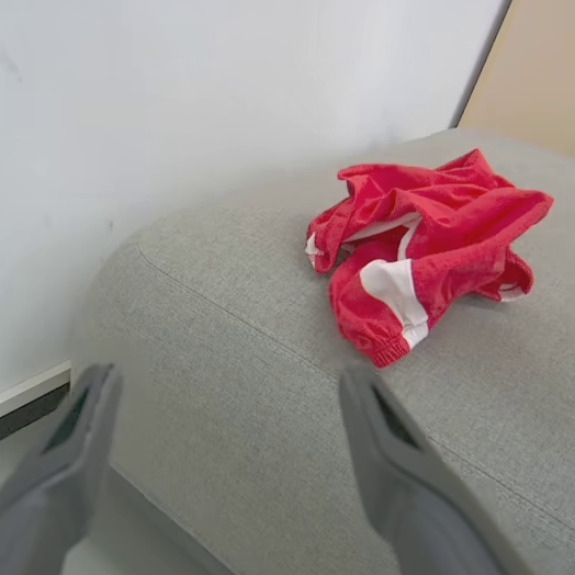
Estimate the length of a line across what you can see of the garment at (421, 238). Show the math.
Real span ≈ 14.5 cm
Opposite edges: (329, 286), (516, 189)
Span in the image = √((516 - 329)² + (286 - 189)²) = 211 px
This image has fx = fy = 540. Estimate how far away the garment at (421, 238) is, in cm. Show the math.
Distance from the camera = focal length × real span / span in the image = 540 × 14.5 / 211 = 37.1 cm
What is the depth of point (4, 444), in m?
0.659
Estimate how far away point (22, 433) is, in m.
0.672
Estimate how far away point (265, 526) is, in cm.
42.6
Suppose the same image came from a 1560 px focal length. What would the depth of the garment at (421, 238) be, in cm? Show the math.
Distance from the camera = focal length × real span / span in the image = 1560 × 14.5 / 211 = 107.2 cm
